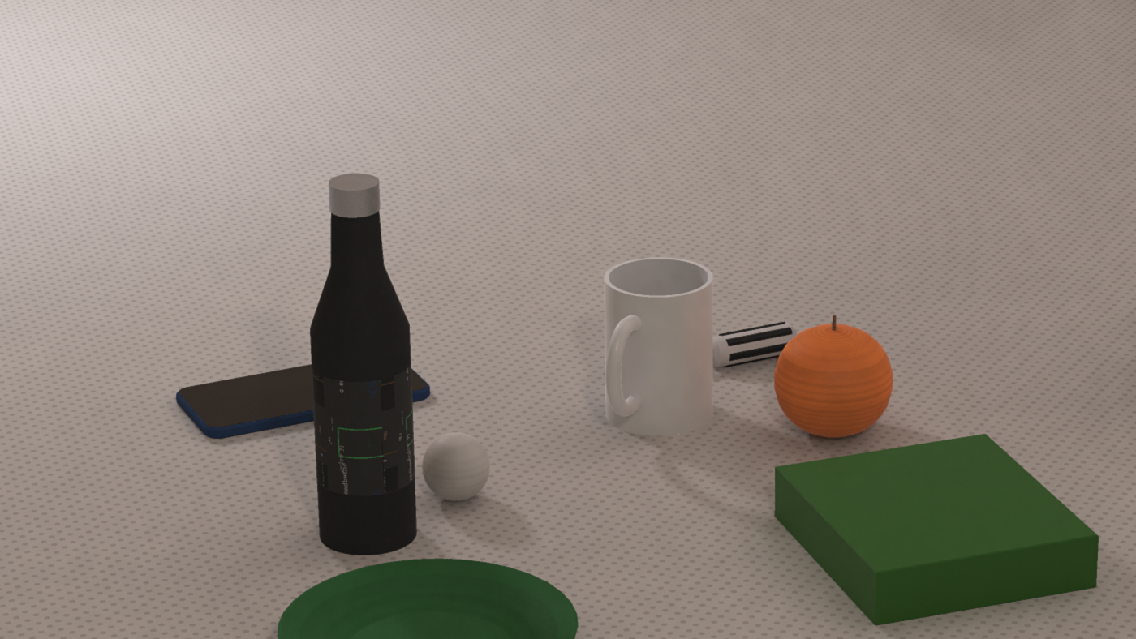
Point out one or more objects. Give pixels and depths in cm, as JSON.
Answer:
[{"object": "box", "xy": [935, 529], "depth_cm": 207.9}, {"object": "ball", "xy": [456, 466], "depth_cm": 218.2}]

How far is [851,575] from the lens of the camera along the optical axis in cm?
206.5

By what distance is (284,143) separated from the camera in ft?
9.320

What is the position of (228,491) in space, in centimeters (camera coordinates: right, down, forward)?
(-21.5, 10.9, 222.5)

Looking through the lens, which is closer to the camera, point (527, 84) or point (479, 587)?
point (479, 587)

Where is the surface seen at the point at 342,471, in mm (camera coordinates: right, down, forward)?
(-136, 92, 2119)

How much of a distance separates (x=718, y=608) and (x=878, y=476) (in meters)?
0.151

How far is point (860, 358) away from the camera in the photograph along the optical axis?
2.253 metres

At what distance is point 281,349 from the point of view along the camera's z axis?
2441 mm

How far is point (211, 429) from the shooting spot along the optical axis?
2299 millimetres

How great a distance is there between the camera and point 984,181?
2.733 m

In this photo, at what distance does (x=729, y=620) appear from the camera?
205.0 cm

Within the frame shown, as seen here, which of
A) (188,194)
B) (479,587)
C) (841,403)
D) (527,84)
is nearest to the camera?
(479,587)

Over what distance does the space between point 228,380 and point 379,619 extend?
1.205ft

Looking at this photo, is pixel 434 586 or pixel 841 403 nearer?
pixel 434 586

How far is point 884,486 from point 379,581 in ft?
1.034

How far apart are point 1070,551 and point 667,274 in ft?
1.258

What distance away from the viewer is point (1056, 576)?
81.46 inches
